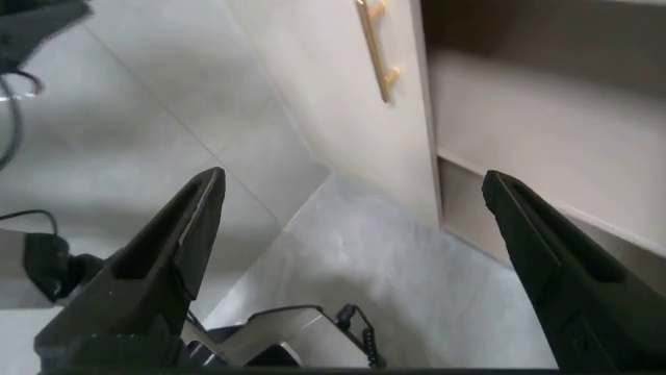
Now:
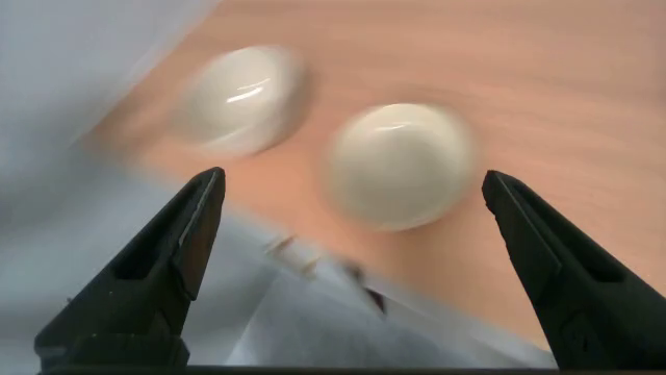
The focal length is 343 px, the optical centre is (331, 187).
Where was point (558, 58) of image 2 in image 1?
out of view
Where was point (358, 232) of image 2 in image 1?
out of view
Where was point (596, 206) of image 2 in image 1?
out of view
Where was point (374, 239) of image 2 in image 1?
out of view
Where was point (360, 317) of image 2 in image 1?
[401, 244]
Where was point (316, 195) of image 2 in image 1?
out of view
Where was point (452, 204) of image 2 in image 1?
out of view
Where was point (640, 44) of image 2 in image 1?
out of view
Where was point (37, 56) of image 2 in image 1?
out of view
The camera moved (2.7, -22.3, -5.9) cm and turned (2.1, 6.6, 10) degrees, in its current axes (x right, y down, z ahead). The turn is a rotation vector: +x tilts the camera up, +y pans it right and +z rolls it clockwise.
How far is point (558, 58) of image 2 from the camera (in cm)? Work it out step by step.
Same point in image 1: out of view, so can't triangulate
Depth by eye ≈ 34.0 cm
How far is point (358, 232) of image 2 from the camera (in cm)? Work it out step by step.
Same point in image 1: out of view, so can't triangulate
Depth by eye ≈ 29.2 cm
